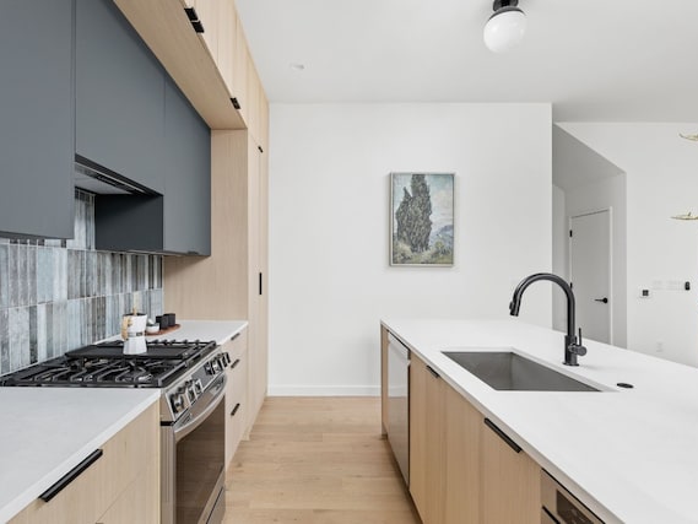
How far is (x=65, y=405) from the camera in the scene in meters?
1.03

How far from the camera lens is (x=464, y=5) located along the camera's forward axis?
2414mm

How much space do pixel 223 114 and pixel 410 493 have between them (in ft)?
8.10

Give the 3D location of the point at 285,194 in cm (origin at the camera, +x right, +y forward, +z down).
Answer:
(-62, 375, -65)

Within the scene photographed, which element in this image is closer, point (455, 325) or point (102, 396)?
point (102, 396)

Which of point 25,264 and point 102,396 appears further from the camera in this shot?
point 25,264

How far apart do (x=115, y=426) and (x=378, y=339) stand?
9.87 feet

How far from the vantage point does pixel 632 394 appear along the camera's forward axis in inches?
44.4

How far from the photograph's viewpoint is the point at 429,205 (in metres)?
3.79

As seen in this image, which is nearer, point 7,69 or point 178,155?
point 7,69

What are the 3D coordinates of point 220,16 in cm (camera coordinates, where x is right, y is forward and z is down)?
(-67, 198, -126)

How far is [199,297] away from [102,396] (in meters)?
1.64

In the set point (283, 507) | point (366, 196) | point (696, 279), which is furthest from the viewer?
point (696, 279)

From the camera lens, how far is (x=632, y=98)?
3.84m

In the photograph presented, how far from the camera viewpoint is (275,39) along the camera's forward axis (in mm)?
2722

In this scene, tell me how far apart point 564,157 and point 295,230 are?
3.52m

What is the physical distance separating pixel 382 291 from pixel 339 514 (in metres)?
2.12

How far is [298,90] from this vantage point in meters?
3.49

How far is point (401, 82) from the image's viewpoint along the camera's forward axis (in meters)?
3.39

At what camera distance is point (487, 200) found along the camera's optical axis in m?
3.89

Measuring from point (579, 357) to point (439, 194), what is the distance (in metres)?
2.44

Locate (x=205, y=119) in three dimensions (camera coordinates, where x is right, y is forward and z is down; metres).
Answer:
(-0.97, 2.60, -0.96)

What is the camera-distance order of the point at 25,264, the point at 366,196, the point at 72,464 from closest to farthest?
the point at 72,464, the point at 25,264, the point at 366,196
